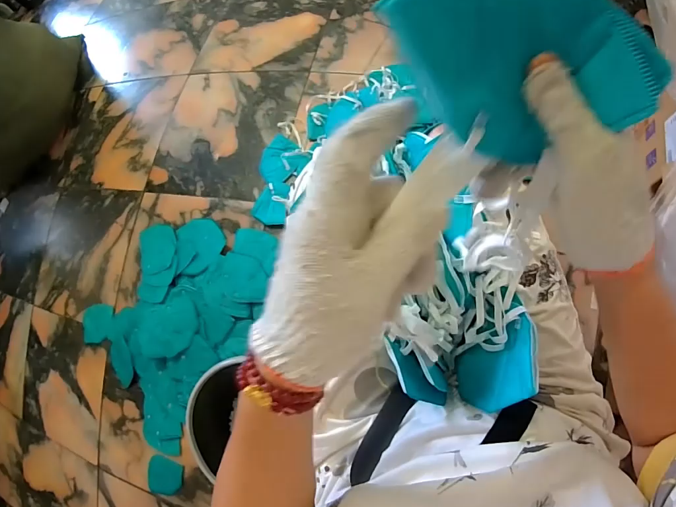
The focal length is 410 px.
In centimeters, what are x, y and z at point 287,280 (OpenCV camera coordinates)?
(-2.5, 1.3, 20.3)

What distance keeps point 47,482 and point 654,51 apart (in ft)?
5.094

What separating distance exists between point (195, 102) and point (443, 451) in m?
1.093

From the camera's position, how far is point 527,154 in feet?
0.672

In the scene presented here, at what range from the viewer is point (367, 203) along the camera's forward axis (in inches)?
8.24

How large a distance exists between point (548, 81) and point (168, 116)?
1.154 m

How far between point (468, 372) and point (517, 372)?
0.074 m

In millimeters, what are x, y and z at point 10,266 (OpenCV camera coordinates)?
(-1206, 5, 1131)

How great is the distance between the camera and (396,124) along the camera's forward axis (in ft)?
0.653

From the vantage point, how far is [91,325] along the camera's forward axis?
96.4 centimetres

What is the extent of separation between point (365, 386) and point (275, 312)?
24.8 cm

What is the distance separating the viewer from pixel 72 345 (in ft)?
3.233

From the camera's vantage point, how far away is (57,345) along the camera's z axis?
100.7cm

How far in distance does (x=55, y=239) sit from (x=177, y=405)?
2.436 feet

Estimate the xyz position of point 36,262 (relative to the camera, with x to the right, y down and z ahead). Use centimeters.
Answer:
(-102.5, -0.2, 110.0)

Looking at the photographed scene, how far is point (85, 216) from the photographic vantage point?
1.075 meters

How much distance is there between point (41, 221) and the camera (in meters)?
1.106

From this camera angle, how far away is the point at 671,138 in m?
0.611

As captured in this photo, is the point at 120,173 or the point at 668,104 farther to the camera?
the point at 120,173
